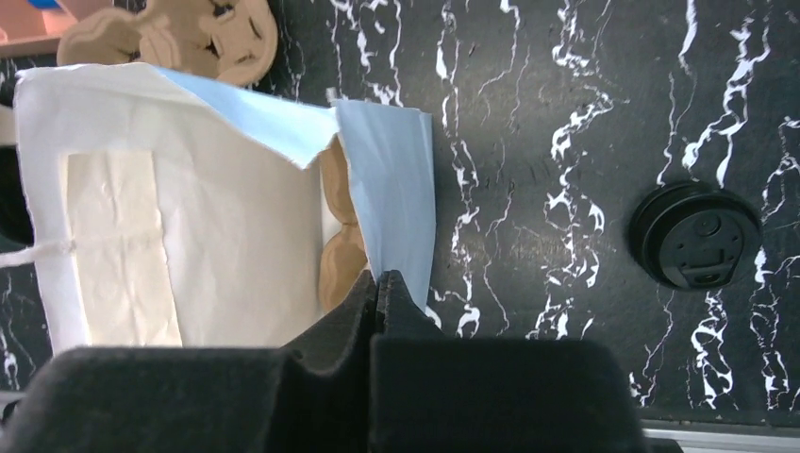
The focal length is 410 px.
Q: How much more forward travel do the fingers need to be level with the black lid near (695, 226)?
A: 12.1 cm
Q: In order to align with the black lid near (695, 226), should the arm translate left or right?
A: Right
